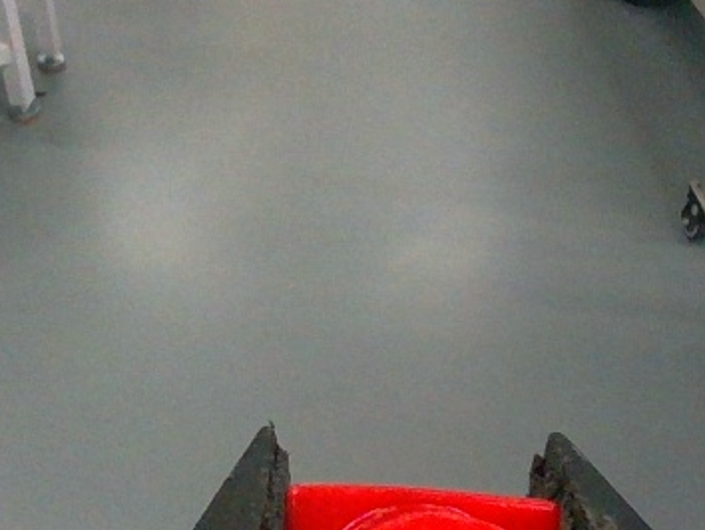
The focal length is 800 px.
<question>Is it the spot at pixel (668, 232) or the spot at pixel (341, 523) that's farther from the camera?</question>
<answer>the spot at pixel (668, 232)</answer>
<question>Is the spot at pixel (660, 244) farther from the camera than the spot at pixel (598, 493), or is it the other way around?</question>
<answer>the spot at pixel (660, 244)</answer>
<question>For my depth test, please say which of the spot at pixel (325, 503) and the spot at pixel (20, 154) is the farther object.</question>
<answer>the spot at pixel (20, 154)</answer>
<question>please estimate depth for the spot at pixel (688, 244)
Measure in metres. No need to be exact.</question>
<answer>around 1.6 meters</answer>
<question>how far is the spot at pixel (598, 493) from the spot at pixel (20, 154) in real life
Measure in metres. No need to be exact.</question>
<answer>around 1.7 meters</answer>
